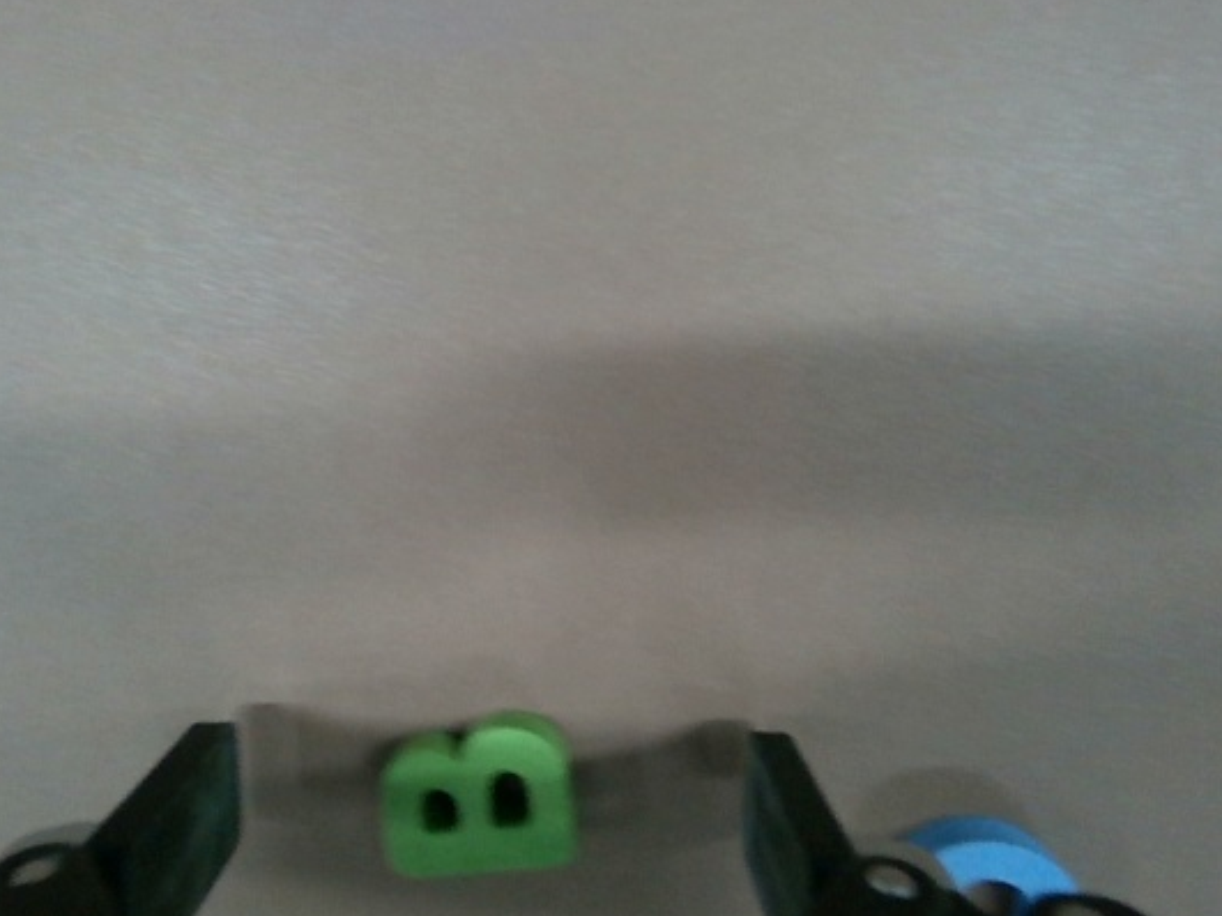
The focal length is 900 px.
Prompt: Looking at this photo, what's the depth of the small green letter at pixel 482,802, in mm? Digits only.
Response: 149

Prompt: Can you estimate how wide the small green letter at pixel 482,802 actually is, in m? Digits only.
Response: 0.032

